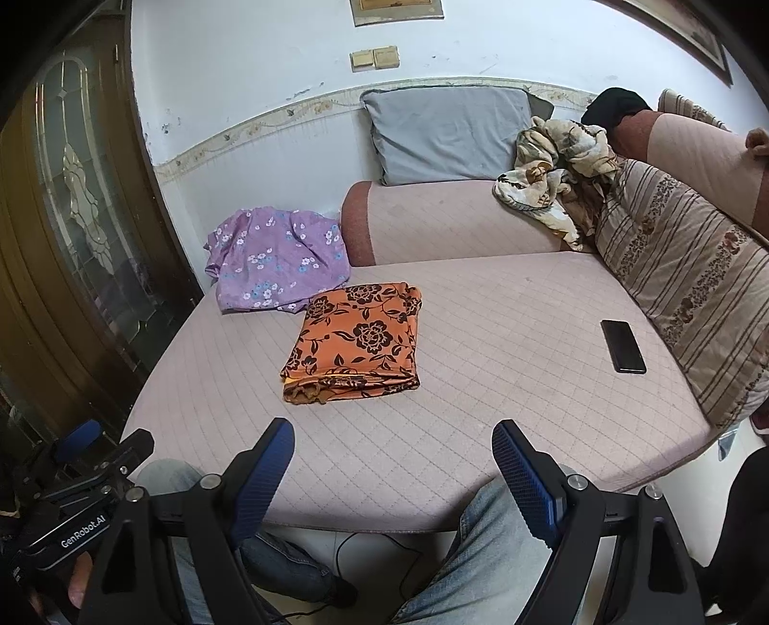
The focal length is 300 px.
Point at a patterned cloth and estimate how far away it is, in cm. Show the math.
Pixel: (356, 343)
Edge pixels: (295, 346), (415, 340)
Span in the image = √((415 - 295)² + (346 - 340)²) = 120 px
Actual span ≈ 22.7 cm
Distance = focal length · actual span / span in the image = 300 · 22.7 / 120 = 56.8 cm
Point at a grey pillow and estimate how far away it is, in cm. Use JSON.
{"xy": [431, 133], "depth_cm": 78.1}
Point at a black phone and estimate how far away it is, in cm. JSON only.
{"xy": [623, 348], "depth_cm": 45.3}
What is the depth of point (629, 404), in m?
0.368
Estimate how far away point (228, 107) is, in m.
0.763
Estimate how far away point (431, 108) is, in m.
0.741
